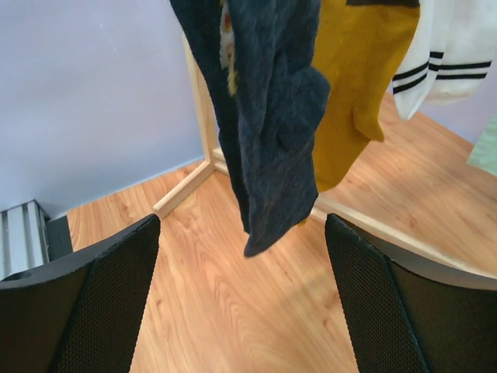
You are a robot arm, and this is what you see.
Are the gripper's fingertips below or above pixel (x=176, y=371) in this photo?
Above.
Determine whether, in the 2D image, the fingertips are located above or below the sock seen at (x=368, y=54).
Below.
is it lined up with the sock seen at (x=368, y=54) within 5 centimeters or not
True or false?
False.
